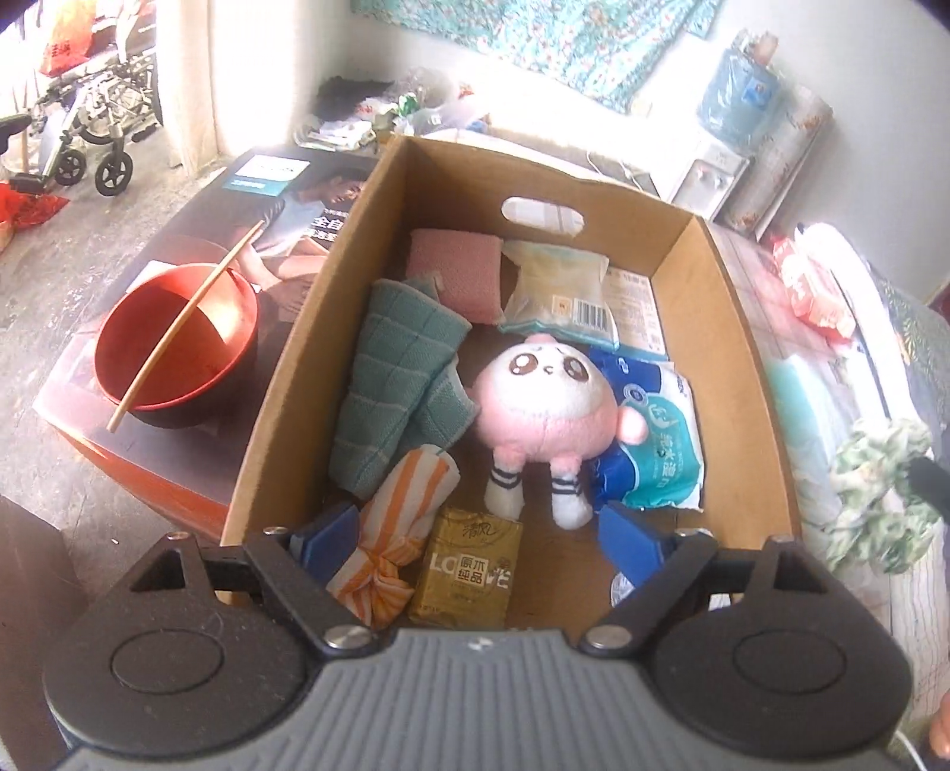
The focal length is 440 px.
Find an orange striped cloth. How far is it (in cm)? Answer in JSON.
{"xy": [391, 534], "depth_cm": 22.6}
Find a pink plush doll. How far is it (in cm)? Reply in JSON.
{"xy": [551, 404], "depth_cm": 25.5}
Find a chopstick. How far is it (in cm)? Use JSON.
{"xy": [183, 320], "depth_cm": 28.2}
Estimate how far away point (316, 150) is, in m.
0.568
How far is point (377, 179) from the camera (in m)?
0.276
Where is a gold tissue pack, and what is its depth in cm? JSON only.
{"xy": [468, 569], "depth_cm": 23.9}
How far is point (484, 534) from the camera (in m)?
0.252
